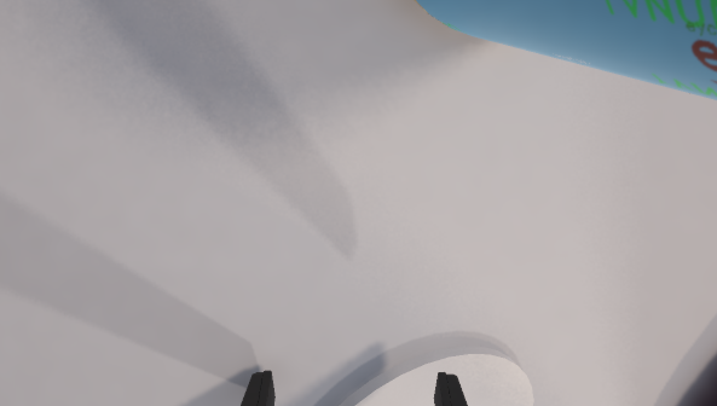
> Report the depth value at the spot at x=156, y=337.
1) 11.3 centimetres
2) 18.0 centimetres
1)
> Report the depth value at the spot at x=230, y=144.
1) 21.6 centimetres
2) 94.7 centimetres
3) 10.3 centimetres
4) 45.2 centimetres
3)
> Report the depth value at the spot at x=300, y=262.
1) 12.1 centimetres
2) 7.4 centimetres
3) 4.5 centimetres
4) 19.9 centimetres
1)
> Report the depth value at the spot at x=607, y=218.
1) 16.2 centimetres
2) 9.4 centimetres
1)
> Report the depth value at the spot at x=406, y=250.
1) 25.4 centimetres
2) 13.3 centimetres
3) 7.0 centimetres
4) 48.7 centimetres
2)
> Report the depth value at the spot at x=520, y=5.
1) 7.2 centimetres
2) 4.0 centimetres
1)
